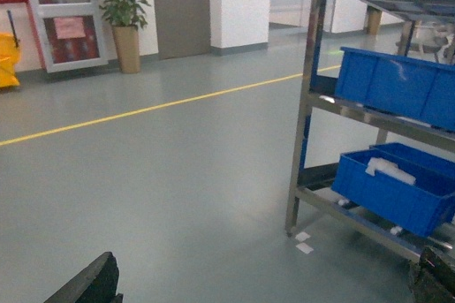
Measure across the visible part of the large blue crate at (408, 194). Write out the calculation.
Physical size ≈ 46.2 cm
Edge pixels: (338, 167), (454, 212)
Size in pixels = √((454 − 338)² + (212 − 167)²) = 124 px
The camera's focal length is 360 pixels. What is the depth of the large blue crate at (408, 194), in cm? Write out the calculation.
Distance from the camera = focal length × physical size ÷ size in pixels = 360 × 46.2 ÷ 124 = 134.1 cm
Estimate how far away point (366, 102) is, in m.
1.224
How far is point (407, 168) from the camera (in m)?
1.566
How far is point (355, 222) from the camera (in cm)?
135.8
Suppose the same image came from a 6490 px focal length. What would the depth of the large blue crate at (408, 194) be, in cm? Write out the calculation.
Distance from the camera = focal length × physical size ÷ size in pixels = 6490 × 46.2 ÷ 124 = 2418.0 cm
